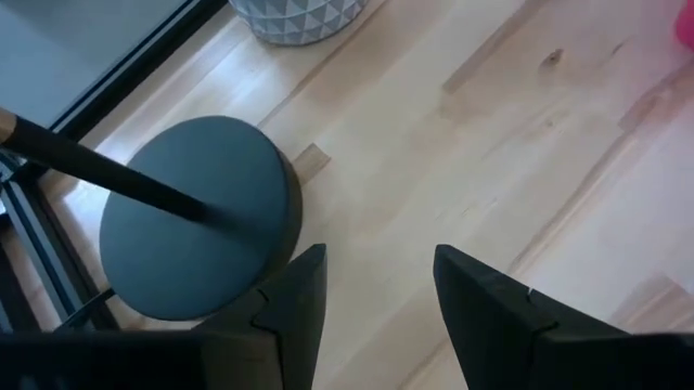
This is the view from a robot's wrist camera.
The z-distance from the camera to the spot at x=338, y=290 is 23.6 cm.
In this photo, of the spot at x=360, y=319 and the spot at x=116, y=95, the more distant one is the spot at x=116, y=95.
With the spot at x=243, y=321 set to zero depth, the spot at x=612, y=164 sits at 16.0 cm.
